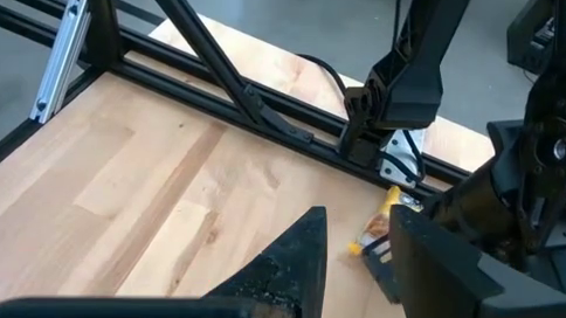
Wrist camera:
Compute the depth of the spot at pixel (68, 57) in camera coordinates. 0.458 m.
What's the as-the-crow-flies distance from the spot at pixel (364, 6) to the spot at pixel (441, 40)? 2.221 m.
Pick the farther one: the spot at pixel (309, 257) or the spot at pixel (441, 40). The spot at pixel (441, 40).
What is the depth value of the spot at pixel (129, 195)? 0.428 m.
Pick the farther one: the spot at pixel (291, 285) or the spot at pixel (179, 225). The spot at pixel (179, 225).
